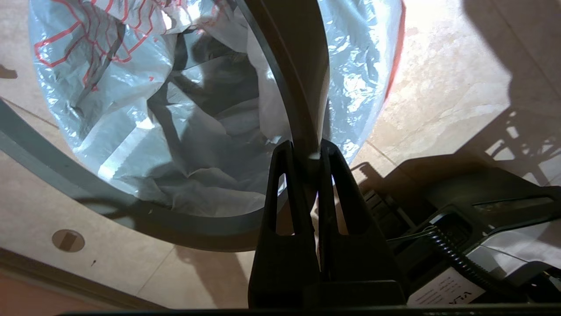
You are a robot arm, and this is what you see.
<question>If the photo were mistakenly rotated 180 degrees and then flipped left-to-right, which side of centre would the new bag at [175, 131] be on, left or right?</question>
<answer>left</answer>
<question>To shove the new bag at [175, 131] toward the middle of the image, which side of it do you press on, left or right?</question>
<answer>left</answer>
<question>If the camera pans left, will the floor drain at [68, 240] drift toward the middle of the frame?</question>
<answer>yes</answer>
